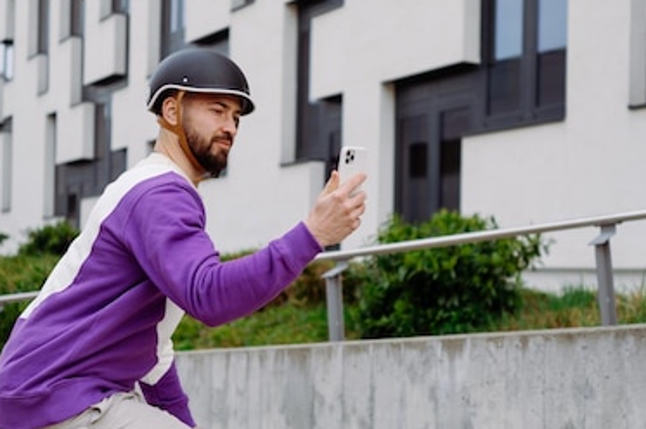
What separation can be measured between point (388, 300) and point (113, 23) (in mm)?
17408

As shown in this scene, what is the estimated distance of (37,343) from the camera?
3.63 metres

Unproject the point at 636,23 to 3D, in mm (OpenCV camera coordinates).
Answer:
(3233, -1975, 12857)

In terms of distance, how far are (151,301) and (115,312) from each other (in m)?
0.12

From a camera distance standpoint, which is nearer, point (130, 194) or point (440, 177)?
point (130, 194)

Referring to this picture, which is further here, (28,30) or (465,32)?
(28,30)

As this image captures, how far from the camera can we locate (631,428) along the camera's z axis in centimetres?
617

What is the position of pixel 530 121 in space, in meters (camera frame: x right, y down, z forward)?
(2.37, -1.06, 14.20)

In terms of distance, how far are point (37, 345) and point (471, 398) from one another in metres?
3.93

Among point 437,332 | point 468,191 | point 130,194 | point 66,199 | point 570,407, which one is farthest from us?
point 66,199

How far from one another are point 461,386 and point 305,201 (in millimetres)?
11456

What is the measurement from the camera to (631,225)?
1202 cm

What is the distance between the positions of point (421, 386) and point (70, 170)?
23.7 meters

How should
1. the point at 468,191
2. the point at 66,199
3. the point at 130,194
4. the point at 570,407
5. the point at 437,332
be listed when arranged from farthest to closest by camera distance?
the point at 66,199 > the point at 468,191 > the point at 437,332 > the point at 570,407 > the point at 130,194

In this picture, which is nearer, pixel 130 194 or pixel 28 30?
pixel 130 194

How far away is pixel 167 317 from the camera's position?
376 cm

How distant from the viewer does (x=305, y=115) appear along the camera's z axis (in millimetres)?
19493

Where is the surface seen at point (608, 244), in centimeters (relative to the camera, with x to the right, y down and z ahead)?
(153, 16, 662)

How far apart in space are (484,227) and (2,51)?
28698 mm

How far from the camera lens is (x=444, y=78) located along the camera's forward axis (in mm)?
16084

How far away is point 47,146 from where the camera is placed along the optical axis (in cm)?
3116

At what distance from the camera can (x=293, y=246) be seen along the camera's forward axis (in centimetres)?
337

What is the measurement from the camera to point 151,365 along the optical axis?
12.5 feet
